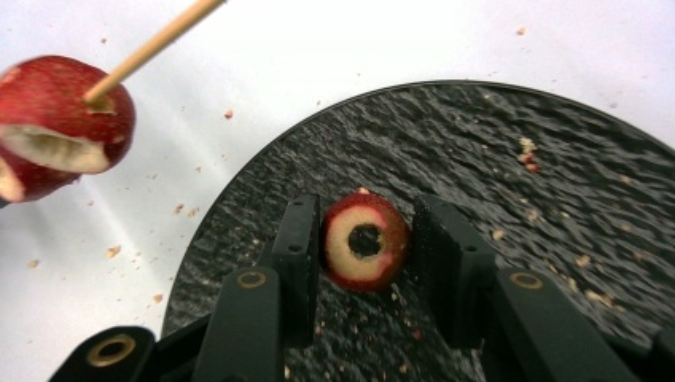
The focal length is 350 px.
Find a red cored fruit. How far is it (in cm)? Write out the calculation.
Pixel: (366, 231)
Edges: (366, 190), (366, 290)
Span in pixels = 290 - 190 = 100 px
Real span ≈ 2.9 cm
Depth = focal length * real span / span in pixels = 350 * 2.9 / 100 = 10.2 cm
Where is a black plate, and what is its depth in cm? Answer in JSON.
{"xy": [416, 139], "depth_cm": 13.5}
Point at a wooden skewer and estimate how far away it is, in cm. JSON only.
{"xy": [99, 91], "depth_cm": 8.5}
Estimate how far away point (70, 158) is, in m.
0.093
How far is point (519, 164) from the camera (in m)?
0.126
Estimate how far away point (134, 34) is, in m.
0.206
